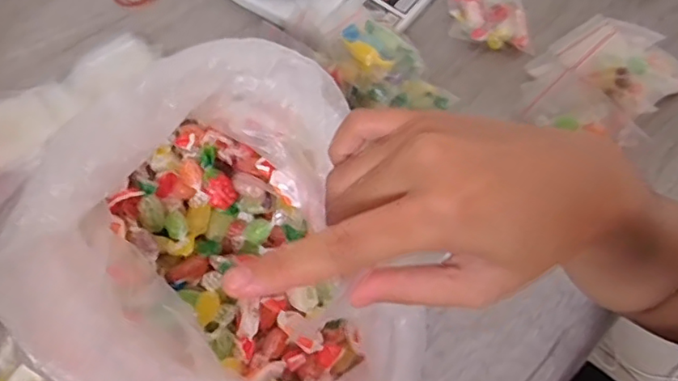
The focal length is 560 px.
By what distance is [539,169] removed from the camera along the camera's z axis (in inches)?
8.06

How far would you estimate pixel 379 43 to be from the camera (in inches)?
18.05

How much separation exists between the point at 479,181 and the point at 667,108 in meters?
0.371

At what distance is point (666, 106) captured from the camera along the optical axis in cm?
47.0

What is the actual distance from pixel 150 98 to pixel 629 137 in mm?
344

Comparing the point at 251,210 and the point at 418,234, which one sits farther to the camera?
the point at 251,210

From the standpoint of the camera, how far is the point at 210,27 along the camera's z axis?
1.793 ft

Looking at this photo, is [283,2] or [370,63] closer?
[370,63]

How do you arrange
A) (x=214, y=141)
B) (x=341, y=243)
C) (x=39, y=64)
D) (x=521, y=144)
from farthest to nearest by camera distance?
(x=39, y=64) > (x=214, y=141) > (x=521, y=144) > (x=341, y=243)

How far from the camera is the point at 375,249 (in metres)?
0.182

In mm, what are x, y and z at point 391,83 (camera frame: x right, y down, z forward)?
(44, -88, 456)

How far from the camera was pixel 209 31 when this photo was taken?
21.49 inches

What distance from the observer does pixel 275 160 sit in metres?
0.365

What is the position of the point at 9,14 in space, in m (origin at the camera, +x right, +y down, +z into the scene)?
(-0.323, -0.173, 0.550)

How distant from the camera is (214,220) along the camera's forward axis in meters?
0.392

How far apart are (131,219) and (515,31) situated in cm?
37.2

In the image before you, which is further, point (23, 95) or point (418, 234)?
point (23, 95)

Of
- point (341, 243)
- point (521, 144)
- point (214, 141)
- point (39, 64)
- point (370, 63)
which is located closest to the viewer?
point (341, 243)

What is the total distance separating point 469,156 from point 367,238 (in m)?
0.046

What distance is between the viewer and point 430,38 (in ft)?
1.684

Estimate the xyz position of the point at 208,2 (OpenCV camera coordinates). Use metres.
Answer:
(-0.131, -0.189, 0.558)

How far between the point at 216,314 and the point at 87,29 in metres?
0.341

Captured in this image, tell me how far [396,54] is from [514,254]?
0.293 m
